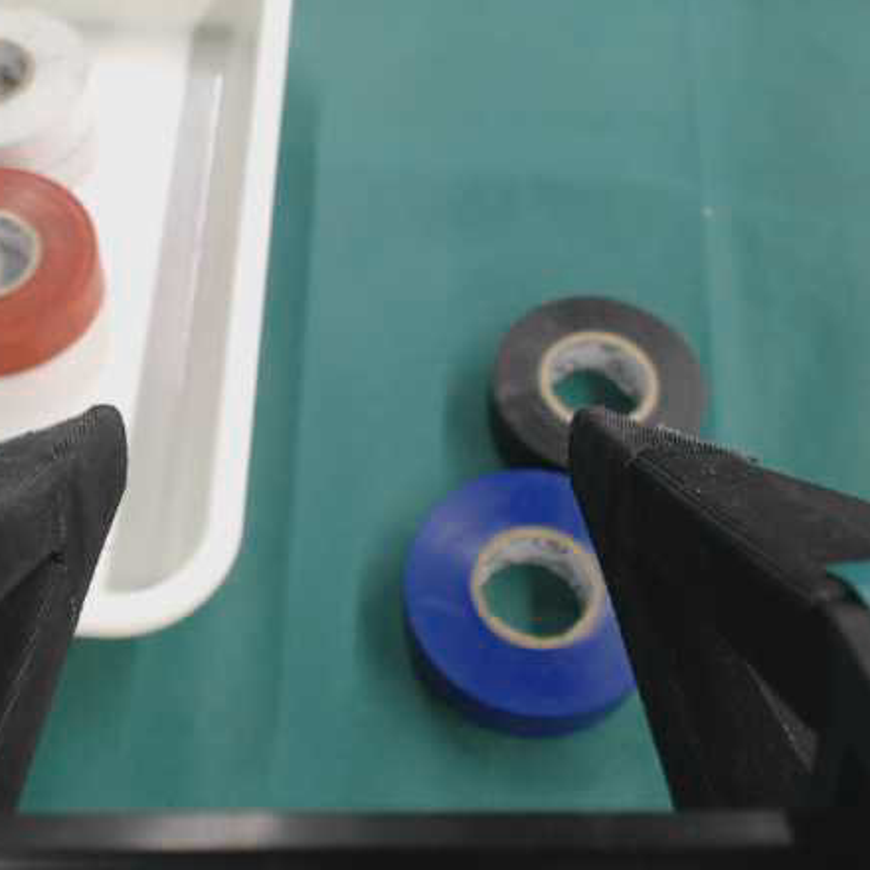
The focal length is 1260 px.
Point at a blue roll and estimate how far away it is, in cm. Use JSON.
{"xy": [521, 683], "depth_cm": 34.2}
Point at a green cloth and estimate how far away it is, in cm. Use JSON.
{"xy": [710, 123], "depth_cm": 48.4}
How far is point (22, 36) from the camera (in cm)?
47.2
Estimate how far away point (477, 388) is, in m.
0.416
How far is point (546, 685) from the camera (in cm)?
34.2
